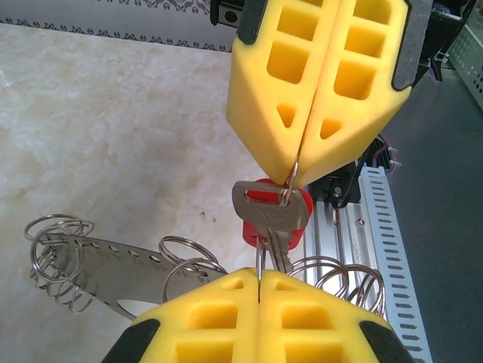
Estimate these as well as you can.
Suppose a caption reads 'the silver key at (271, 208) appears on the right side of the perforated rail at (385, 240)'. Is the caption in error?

Yes.

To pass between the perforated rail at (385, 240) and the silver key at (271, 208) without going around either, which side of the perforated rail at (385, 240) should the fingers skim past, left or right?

Left.

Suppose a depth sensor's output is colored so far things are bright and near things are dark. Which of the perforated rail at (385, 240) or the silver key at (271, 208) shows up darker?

The silver key.

